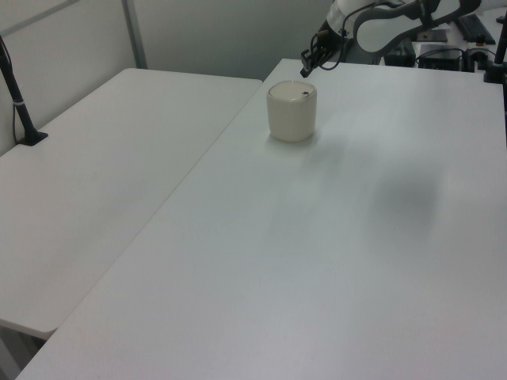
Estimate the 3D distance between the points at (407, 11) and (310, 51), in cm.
29.7
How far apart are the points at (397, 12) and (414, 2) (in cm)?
3.7
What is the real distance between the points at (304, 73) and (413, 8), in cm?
38.6
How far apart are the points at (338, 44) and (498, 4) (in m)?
0.364
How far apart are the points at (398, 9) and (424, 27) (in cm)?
6.1
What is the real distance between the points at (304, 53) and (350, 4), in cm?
16.7
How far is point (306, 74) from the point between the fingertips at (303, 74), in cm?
1.7
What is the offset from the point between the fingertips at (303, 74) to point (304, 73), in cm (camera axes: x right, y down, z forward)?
0.0, 0.3, -2.2
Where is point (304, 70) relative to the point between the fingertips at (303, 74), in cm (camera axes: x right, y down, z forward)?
0.0, -0.2, -2.5
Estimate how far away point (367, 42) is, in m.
1.010
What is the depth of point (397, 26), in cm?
97.1
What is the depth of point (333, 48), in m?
1.180
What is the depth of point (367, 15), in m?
0.998
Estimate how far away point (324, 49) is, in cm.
120.6
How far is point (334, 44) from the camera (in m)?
1.170
